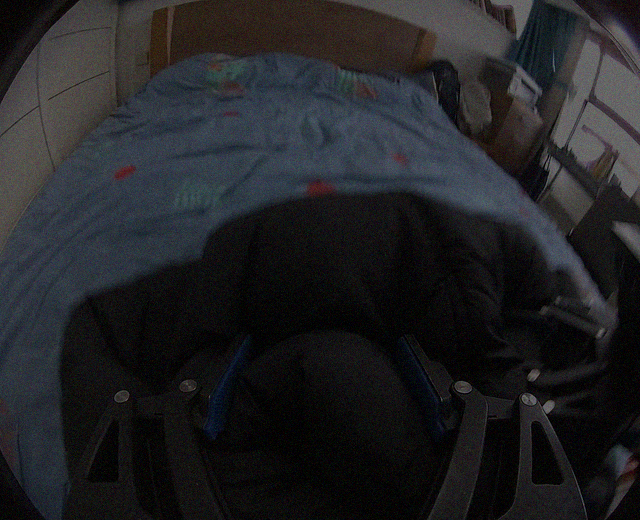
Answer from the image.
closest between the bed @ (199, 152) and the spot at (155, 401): the spot at (155, 401)
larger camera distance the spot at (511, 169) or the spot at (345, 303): the spot at (511, 169)
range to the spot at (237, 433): 65 millimetres
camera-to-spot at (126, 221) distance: 221 millimetres
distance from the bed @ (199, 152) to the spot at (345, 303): 375 millimetres
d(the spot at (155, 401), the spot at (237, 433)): 31 millimetres
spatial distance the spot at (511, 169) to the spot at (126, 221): 1936 millimetres
